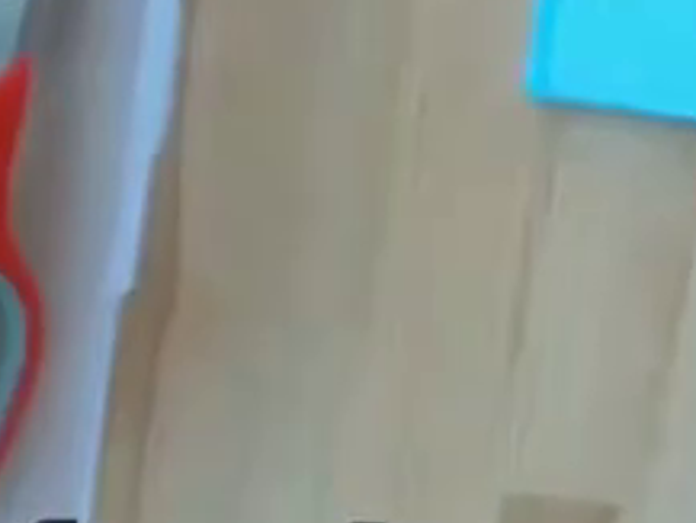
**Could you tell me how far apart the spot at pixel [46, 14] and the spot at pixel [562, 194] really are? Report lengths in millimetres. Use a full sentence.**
The actual distance between the spot at pixel [46, 14] and the spot at pixel [562, 194] is close to 118 mm.

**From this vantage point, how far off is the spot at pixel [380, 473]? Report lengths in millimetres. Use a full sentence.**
The estimated depth of the spot at pixel [380, 473] from the camera is 229 mm.

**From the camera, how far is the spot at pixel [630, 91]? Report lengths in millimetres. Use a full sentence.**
Looking through the camera, the spot at pixel [630, 91] is about 244 mm away.

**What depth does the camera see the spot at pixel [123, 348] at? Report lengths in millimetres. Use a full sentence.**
From the viewpoint of this photo, the spot at pixel [123, 348] is 204 mm away.

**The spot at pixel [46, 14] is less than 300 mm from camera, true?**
Yep.

